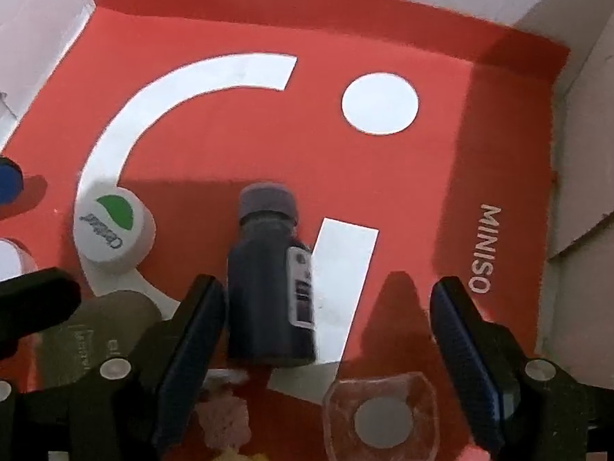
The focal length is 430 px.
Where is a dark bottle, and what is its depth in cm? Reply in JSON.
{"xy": [267, 264], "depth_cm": 12.2}
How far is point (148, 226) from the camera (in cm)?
14.6
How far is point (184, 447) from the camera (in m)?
0.113
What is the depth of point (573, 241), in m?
0.131
